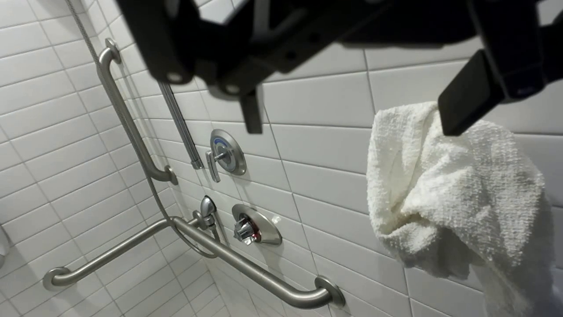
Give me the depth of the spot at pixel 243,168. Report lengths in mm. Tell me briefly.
About 687 mm.
